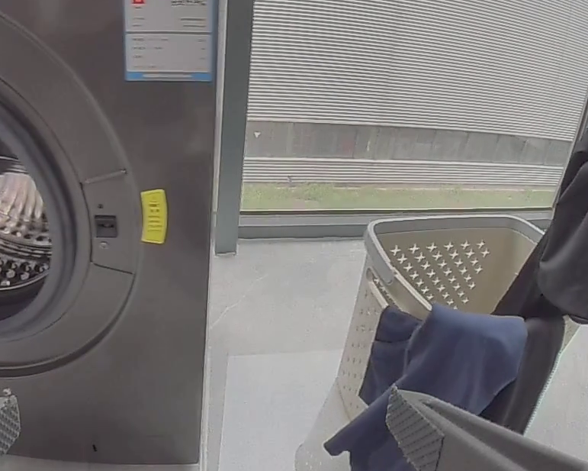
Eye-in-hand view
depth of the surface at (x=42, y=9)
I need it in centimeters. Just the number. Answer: 22.4
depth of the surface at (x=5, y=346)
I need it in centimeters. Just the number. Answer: 39.0
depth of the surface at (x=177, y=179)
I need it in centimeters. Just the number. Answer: 32.5
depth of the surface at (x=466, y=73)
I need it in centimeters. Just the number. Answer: 123.1
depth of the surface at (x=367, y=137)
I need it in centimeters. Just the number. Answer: 126.6
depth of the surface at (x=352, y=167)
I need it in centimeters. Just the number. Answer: 131.1
